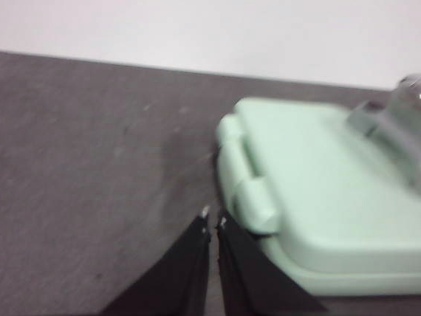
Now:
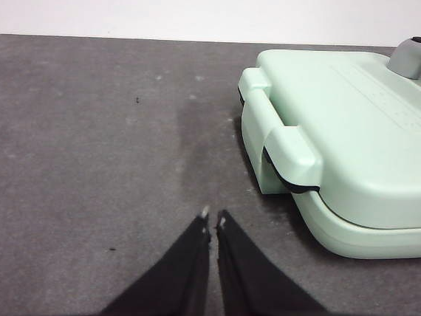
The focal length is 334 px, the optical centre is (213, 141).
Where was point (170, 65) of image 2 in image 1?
[157, 95]
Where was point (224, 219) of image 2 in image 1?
on the gripper
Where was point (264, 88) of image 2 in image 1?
[239, 137]
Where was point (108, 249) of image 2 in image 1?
[96, 275]
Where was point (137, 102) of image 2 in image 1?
[125, 132]
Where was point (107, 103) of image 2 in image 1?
[98, 132]
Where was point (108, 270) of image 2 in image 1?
[95, 295]
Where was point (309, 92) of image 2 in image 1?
[275, 147]
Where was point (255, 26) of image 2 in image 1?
[238, 61]
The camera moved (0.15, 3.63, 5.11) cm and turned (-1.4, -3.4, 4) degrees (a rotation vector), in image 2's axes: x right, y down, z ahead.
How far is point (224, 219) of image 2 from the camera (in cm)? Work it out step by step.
Match in image 1: it moves with the camera, so can't triangulate
Estimated depth ≈ 10.9 cm
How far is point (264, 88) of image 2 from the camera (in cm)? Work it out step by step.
Match in image 1: (239, 137)
Lens distortion: small
Without the rotation = (239, 137) rotated by (1.4, 3.4, -4) degrees = (258, 126)
Disparity in y = 126 - 88 = 38 px
Pixels from centre = 126 - 141 = -15 px
Depth = (focal length · move down - pixels from centre · move ahead) / disparity = (334 · 3.63 - (-15) · 5.11) / 38 = (1212.42 - (-76.65)) / 38 = 1289.07 / 38 = 33.9 cm
